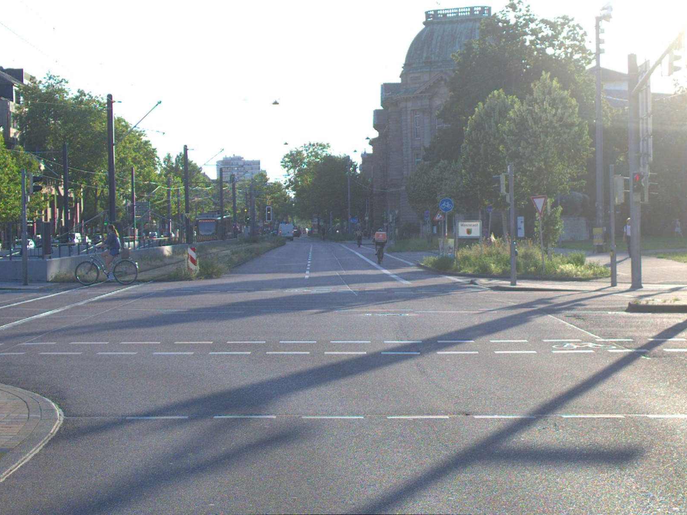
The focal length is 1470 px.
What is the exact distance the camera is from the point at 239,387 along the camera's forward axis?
14.3m

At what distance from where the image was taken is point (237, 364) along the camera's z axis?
16772 mm

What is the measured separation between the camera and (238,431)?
11225 mm

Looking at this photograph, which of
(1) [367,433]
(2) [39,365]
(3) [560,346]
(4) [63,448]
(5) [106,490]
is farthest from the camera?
(3) [560,346]

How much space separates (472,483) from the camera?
889 cm

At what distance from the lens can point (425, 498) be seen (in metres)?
8.43

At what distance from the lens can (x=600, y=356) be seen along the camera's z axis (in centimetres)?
1777

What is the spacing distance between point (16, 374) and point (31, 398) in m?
2.51

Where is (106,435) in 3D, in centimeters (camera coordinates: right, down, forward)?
(-178, 133, 1104)

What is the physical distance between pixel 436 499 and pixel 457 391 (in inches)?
218

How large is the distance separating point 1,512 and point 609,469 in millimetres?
3869

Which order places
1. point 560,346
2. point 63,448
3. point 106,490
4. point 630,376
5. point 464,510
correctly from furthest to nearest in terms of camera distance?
point 560,346 > point 630,376 > point 63,448 > point 106,490 > point 464,510

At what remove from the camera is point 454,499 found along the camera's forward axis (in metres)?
8.42

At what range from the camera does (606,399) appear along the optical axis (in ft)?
43.9

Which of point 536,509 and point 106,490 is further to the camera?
point 106,490

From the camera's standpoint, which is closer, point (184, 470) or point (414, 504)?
point (414, 504)

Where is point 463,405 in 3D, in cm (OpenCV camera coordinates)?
(105, 130, 1297)

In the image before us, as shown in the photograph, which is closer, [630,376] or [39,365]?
[630,376]

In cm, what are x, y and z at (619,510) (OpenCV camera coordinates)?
(152, 139, 811)

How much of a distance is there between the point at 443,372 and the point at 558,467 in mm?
6293

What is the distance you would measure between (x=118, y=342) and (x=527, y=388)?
7.53 meters

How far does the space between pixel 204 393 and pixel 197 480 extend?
473 centimetres

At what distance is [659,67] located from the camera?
130 ft
